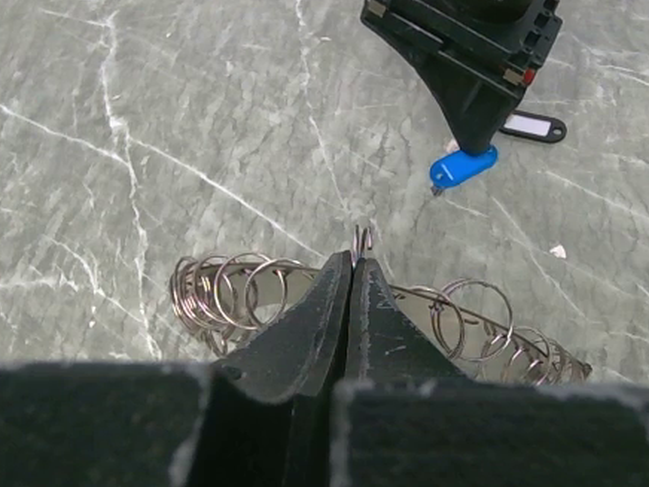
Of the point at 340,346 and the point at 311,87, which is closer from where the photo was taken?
the point at 340,346

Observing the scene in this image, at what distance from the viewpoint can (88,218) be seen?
1.485 feet

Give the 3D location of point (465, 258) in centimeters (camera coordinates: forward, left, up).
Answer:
(35.6, -8.7, -0.9)

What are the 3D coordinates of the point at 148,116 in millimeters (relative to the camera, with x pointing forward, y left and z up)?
(489, 144, 105)

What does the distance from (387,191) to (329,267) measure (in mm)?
263

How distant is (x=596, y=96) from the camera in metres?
0.38

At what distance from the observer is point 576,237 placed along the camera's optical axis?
13.49 inches

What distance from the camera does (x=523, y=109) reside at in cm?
39.5

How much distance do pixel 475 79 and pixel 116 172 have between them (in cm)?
29.2

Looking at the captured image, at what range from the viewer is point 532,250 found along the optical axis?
34.6cm

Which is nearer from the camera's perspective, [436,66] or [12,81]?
[436,66]

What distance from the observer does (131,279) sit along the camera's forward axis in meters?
0.42

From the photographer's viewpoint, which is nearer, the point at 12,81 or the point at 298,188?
the point at 298,188

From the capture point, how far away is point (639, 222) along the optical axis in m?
0.34

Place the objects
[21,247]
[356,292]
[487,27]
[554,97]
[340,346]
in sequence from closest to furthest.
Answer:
1. [340,346]
2. [356,292]
3. [487,27]
4. [554,97]
5. [21,247]

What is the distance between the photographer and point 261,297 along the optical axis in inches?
15.07

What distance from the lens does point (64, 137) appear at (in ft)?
1.65

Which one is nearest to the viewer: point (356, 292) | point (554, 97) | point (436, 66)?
point (356, 292)

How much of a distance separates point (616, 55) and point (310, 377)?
1.350 feet

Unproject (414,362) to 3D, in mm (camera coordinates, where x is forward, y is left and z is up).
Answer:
(83, -13, -17)

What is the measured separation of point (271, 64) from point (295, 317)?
41.3 cm

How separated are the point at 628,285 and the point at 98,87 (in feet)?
1.49

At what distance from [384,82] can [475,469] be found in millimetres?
432
